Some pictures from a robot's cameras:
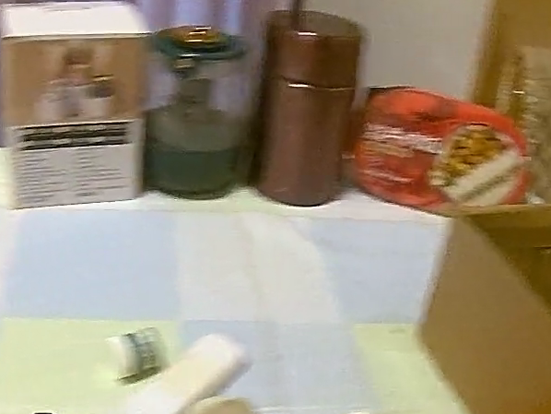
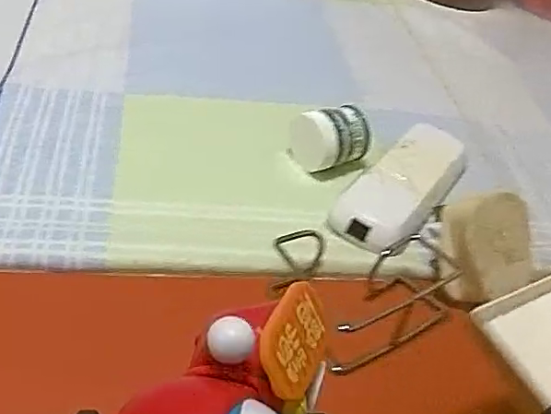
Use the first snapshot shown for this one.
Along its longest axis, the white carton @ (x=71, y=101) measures 204 mm.
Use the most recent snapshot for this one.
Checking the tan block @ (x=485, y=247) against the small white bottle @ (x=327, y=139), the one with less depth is the tan block.
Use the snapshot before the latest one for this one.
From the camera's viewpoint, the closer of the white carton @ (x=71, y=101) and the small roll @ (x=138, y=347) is the small roll.
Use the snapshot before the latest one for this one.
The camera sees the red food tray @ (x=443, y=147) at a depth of 732 mm.
